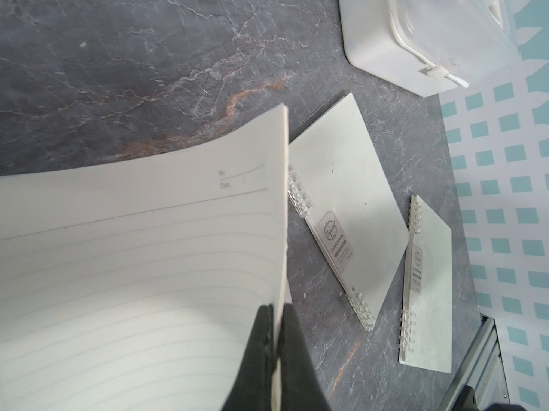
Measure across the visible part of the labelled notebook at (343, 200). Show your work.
Actual size ≈ 21.4 cm
Edges: (312, 124), (383, 300)
Size in pixels = sqrt((383 - 312)^2 + (300 - 124)^2) = 190 px
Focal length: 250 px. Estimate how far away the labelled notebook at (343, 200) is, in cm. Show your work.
Depth = focal length * actual size / size in pixels = 250 * 21.4 / 190 = 28.2 cm
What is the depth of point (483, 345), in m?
0.495
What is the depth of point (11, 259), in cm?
12.3
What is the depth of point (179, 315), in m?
0.158
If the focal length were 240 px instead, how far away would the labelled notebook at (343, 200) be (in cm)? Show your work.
Depth = focal length * actual size / size in pixels = 240 * 21.4 / 190 = 27.0 cm
